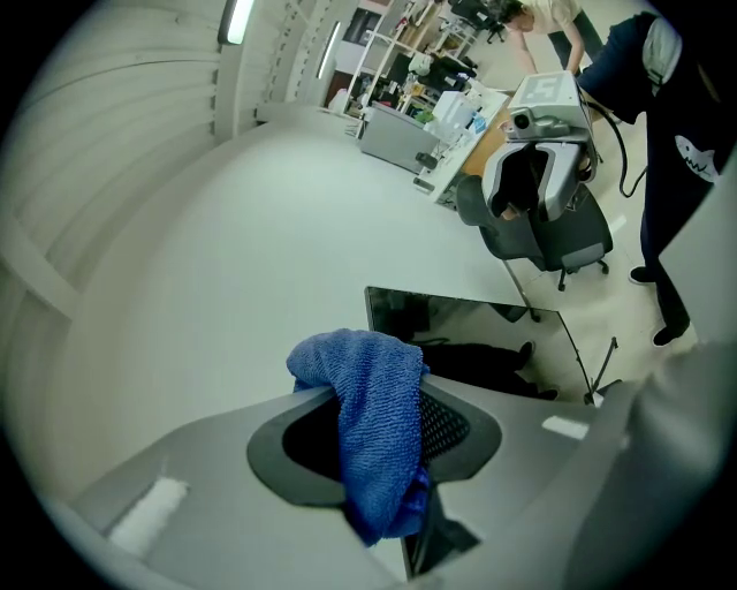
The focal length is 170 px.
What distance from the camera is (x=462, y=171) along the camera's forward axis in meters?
1.256

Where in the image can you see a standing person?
[679,115]

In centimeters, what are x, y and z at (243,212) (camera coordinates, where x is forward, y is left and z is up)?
(64.9, 58.9, 35.7)

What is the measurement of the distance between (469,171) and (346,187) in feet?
3.474

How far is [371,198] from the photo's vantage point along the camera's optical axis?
1.099 meters

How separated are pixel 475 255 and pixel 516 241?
0.557 metres

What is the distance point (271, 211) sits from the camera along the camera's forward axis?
71.4 centimetres

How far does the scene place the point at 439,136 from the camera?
1185 mm

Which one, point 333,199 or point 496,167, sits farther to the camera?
point 333,199

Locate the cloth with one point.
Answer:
(369, 380)

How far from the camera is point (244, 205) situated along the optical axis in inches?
26.37

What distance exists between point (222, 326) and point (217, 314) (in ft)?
0.155

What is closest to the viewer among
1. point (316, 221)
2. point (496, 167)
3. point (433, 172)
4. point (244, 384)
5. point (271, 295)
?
point (496, 167)

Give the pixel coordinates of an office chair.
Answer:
(576, 239)

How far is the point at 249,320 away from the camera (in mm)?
457

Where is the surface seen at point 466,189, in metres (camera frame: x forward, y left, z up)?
(0.736, -0.474, 0.507)

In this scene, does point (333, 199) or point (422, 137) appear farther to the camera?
point (422, 137)

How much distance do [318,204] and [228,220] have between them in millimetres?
456

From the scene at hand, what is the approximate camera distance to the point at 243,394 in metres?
0.354

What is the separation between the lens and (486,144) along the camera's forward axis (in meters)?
0.976
